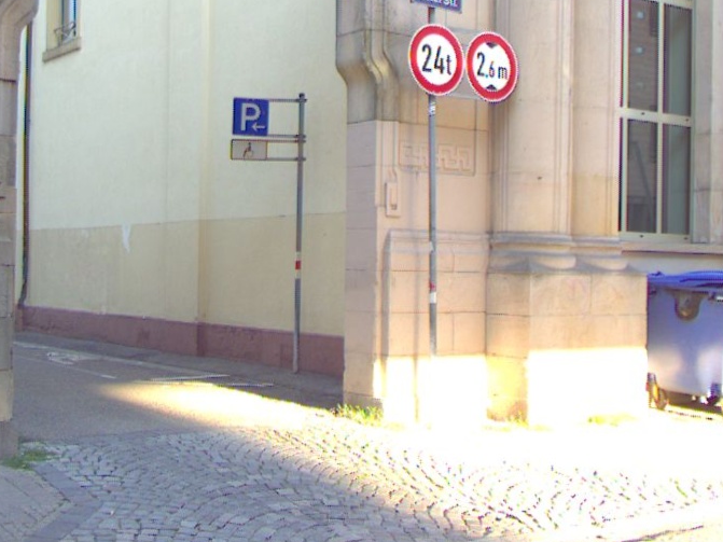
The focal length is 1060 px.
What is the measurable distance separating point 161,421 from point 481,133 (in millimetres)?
3972

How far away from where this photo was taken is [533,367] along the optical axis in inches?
386

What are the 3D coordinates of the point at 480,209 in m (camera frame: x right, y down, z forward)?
(1.05, -0.55, 10.14)

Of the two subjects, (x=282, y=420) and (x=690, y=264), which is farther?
(x=690, y=264)

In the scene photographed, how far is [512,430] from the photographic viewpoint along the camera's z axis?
30.0 ft

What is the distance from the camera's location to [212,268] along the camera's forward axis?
1353cm

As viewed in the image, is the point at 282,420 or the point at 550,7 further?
the point at 550,7

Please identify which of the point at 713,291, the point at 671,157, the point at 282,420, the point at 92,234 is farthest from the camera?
the point at 92,234

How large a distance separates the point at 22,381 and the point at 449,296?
13.6ft

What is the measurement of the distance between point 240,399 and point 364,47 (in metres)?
3.22

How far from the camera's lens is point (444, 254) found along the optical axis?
977cm

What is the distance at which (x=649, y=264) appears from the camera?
11431 millimetres

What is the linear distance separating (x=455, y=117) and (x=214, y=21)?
4.95m

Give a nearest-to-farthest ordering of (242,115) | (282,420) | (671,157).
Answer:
(282,420) → (242,115) → (671,157)

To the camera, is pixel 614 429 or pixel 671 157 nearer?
pixel 614 429

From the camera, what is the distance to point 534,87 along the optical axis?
991 cm

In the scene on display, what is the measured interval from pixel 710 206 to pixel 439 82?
14.7ft

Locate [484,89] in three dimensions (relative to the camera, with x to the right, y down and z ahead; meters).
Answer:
(1.04, -1.54, 9.71)

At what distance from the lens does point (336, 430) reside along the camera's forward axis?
8.72 m

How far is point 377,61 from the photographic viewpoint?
30.9 feet

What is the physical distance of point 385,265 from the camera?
9332mm

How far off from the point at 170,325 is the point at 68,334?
274 cm

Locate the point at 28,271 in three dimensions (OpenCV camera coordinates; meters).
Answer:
(-5.87, 0.02, 18.08)
